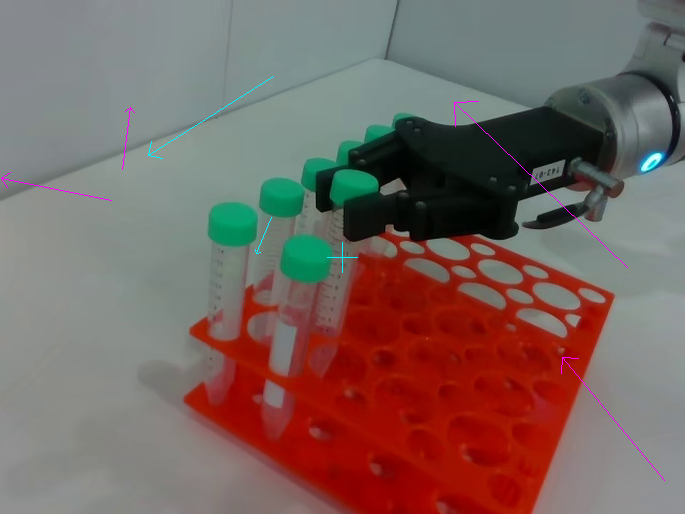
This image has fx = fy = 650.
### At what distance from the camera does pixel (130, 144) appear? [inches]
I'd estimate 22.1 inches.

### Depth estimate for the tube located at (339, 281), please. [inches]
The tube located at (339, 281) sits about 12.0 inches away.

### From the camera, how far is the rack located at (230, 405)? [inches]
Maybe 12.9 inches.

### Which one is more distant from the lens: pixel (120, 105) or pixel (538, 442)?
My answer is pixel (120, 105).

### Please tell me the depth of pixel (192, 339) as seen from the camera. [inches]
The camera is 14.8 inches from pixel (192, 339).

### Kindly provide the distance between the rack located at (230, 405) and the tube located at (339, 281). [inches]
Around 3.4 inches.

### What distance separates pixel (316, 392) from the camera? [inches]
I'd estimate 11.2 inches.

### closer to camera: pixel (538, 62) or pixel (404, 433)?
Pretty sure it's pixel (404, 433).

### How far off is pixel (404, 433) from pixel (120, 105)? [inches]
Looks like 15.2 inches.

